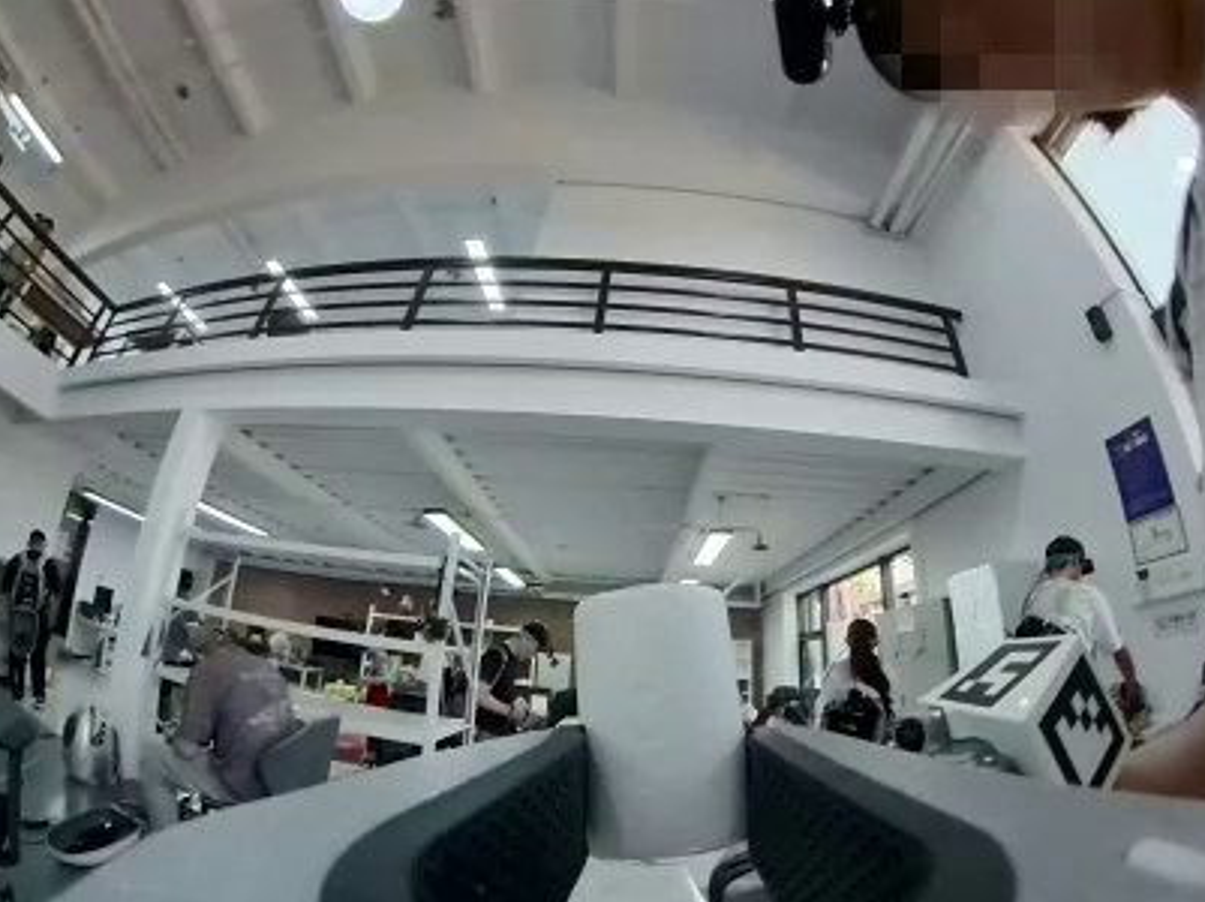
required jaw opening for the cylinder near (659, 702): 0.04 m
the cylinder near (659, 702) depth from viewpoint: 0.11 m
